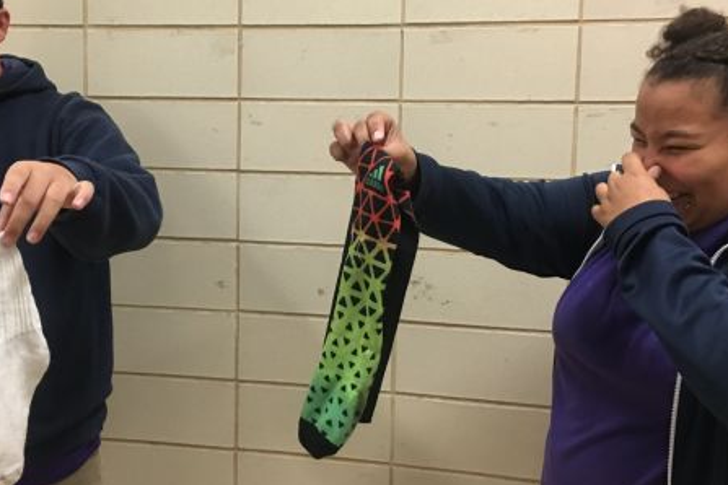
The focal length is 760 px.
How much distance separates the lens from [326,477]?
164cm

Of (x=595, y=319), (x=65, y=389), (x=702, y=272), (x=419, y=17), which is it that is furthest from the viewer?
(x=419, y=17)

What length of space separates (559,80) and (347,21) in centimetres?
43

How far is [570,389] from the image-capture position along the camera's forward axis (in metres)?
1.05

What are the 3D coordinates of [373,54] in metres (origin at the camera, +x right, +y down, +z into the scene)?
(0.02, -0.37, 1.52)

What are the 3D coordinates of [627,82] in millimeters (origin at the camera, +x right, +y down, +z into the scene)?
(492, -299, 1454)

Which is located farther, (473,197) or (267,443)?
(267,443)

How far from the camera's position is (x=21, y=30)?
161 cm

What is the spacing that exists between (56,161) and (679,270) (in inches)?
30.2

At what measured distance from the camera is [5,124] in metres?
1.18

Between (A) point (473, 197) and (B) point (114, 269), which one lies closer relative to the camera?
(A) point (473, 197)

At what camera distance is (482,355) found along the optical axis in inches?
61.2

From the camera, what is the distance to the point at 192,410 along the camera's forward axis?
1.67 m

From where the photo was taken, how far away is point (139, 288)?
5.41 feet

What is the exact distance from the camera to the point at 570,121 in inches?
58.1

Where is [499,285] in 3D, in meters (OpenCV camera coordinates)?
(0.27, 0.09, 1.53)

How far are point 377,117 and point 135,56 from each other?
717 mm

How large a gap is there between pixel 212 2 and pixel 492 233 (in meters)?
0.80

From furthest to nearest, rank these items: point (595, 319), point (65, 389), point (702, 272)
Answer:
point (65, 389), point (595, 319), point (702, 272)

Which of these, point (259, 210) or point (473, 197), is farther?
point (259, 210)

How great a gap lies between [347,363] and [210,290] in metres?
0.57

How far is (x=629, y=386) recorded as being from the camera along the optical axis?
3.12ft

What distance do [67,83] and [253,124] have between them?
421 mm
